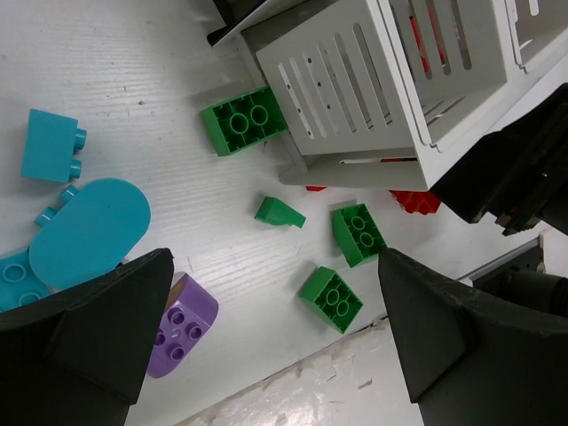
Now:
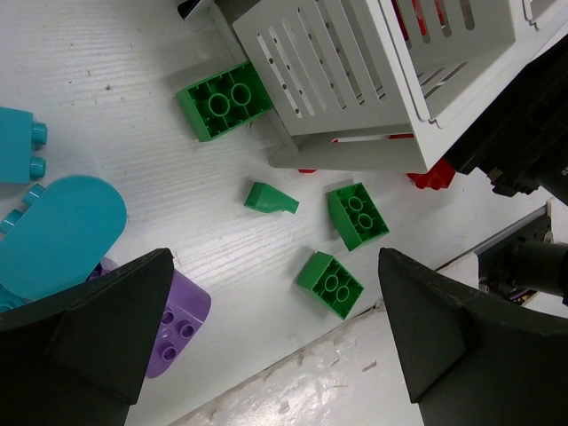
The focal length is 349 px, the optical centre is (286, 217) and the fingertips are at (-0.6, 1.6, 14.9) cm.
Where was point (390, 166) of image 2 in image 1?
[393, 185]
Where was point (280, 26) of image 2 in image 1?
[300, 57]
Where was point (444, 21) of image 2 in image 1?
[444, 61]
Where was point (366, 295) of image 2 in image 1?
[365, 313]
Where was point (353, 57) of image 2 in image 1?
[365, 86]
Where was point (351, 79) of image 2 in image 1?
[362, 106]
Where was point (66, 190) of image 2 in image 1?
[98, 191]
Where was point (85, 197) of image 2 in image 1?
[116, 198]
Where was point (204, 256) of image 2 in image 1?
[214, 264]
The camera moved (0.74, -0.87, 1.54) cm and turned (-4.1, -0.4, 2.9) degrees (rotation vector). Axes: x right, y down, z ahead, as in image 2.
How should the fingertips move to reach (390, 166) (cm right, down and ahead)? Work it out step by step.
Same point in image 1: (393, 185)
Lens distortion: small
Without the rotation = (393, 185) rotated by (4.1, 0.4, -2.9) degrees = (394, 154)
Parallax in y = 154 - 166 = -12 px
Pixels from centre = 154 - 217 = -63 px
Depth = (focal length * move down - pixels from centre * move ahead) / parallax = (349 * (-0.87) - (-63) * 1.54) / (-12) = (-303.63 - (-97.02)) / (-12) = -206.61 / (-12) = 17.2 cm
Right of the camera = (x - centre x) * depth / focal length = (390 - 286) * 17.2 / 349 = 5.1 cm
Down from the camera = (y - centre y) * depth / focal length = (166 - 217) * 17.2 / 349 = -2.5 cm
From the fingertips = (right, down, depth) - fingertips = (5.1, -2.5, 17.2) - (-0.6, 1.6, 14.9) = (5.7, -4.1, 2.3) cm
Would the fingertips close on that exact spot? no
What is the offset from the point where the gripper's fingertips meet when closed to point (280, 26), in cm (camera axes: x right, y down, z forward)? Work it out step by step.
Same point in image 1: (300, 57)
Lens distortion: small
Without the rotation = (300, 57) rotated by (4.1, 0.4, -2.9) degrees = (294, 25)
Parallax in x = 294 - 280 = 14 px
Pixels from centre = 294 - 286 = 8 px
Depth = (focal length * move right - pixels from centre * move ahead) / parallax = (349 * 0.74 - 8 * 1.54) / 14 = (258.26 - 12.32) / 14 = 245.94 / 14 = 17.6 cm
Right of the camera ~ -0.3 cm
Down from the camera ~ -9.8 cm
From the fingertips = (right, down, depth) - fingertips = (-0.3, -9.8, 17.6) - (-0.6, 1.6, 14.9) = (0.3, -11.4, 2.7) cm
Would the fingertips close on that exact spot? no
